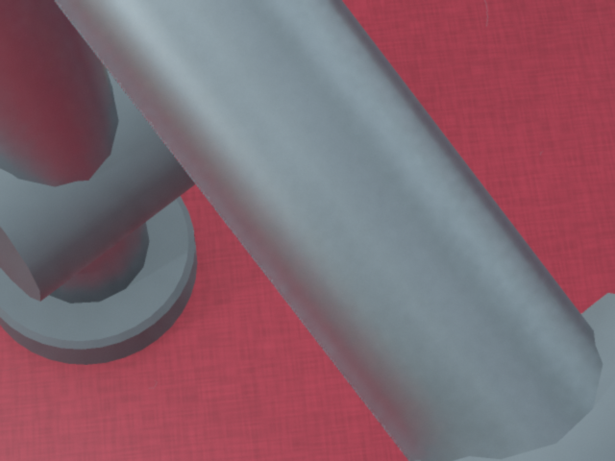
Point (508, 207) appears at a camera distance of 1088mm.
From the look of it, point (71, 35) is 809mm from the camera.
Comparing point (305, 199) with point (47, 345), the nearer to the camera is point (305, 199).
Measured point to point, point (71, 35) and point (531, 63) are 435mm apart.
Measured from the camera, point (531, 63) is 1140mm away.
From point (136, 323) to point (151, 229) it is 67mm.
The z-distance from the camera to point (136, 323) is 1010mm.
